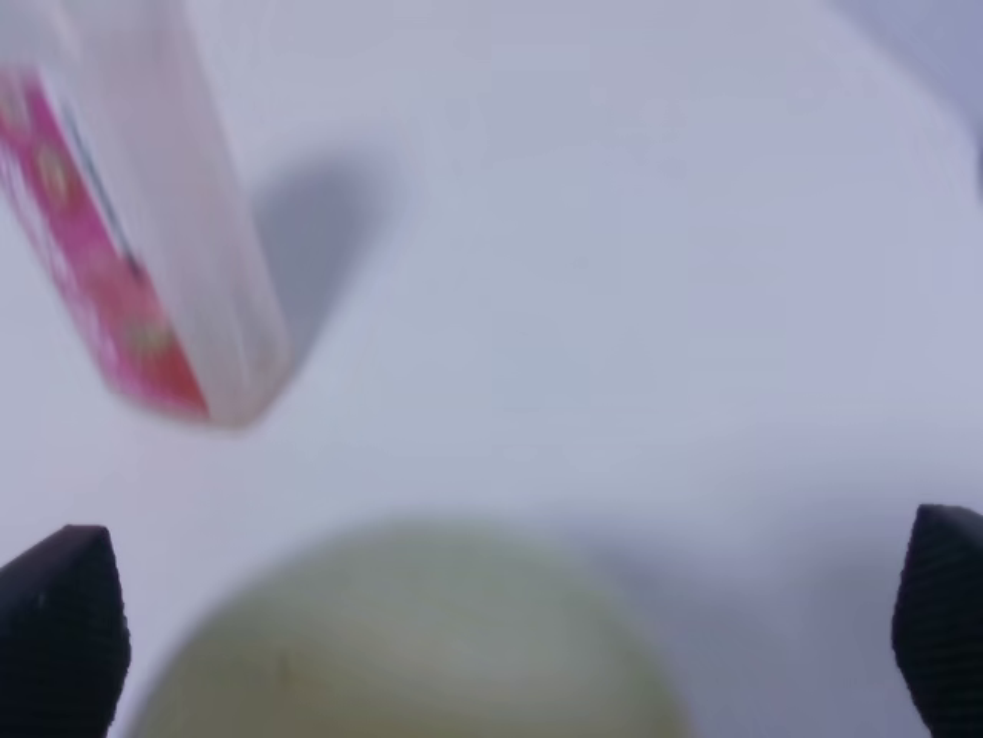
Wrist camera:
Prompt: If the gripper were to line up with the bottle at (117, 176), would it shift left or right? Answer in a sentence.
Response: Aligning the TCP with the bottle at (117, 176) requires a shift to the left.

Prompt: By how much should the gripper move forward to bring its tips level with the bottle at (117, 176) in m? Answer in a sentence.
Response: The along-axis distance from the fingertips to the bottle at (117, 176) works out to 0.128 m.

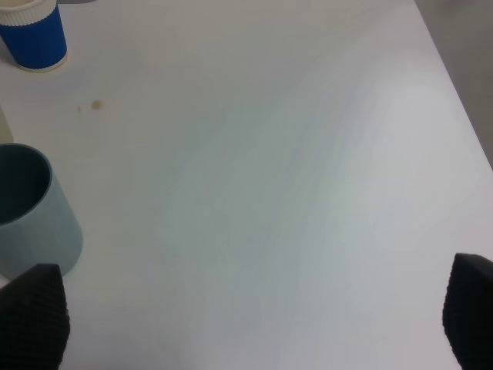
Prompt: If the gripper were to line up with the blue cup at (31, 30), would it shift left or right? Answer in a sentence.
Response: Aligning the TCP with the blue cup at (31, 30) requires a shift to the left.

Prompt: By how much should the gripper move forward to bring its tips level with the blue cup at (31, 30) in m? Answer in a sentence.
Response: The along-axis distance from the fingertips to the blue cup at (31, 30) works out to 0.389 m.

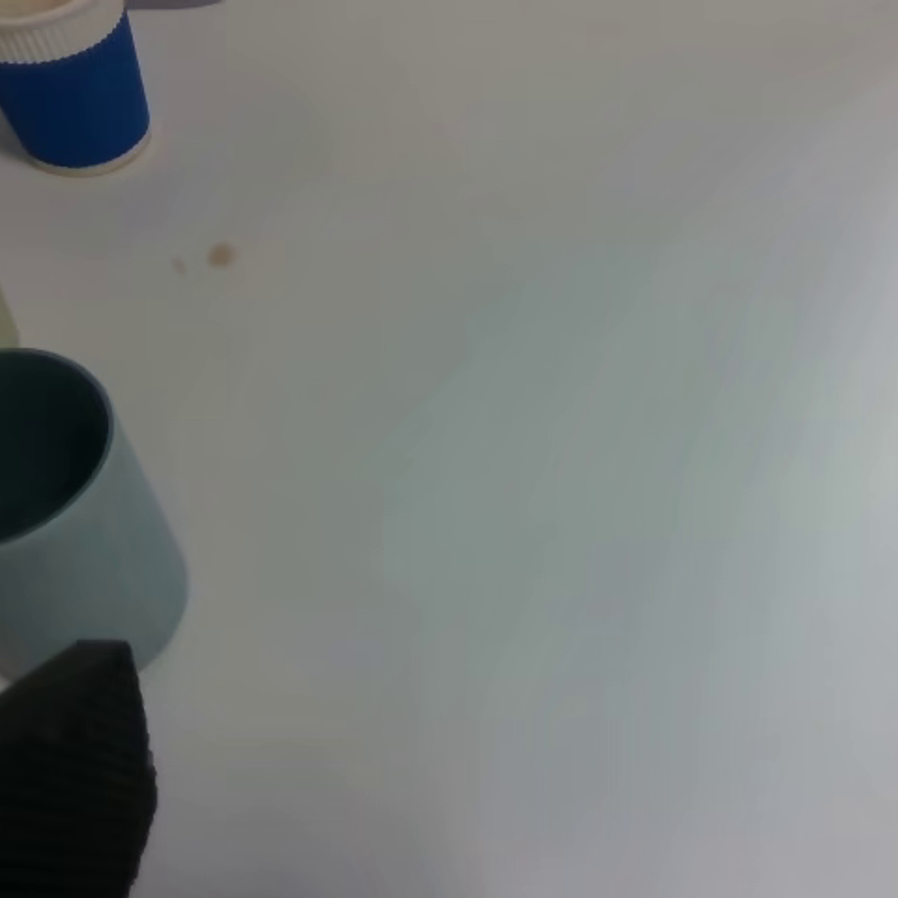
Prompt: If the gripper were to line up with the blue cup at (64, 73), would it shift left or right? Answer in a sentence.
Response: Aligning the TCP with the blue cup at (64, 73) requires a shift to the left.

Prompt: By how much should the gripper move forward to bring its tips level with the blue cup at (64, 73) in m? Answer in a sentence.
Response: The along-axis distance from the fingertips to the blue cup at (64, 73) works out to 0.389 m.

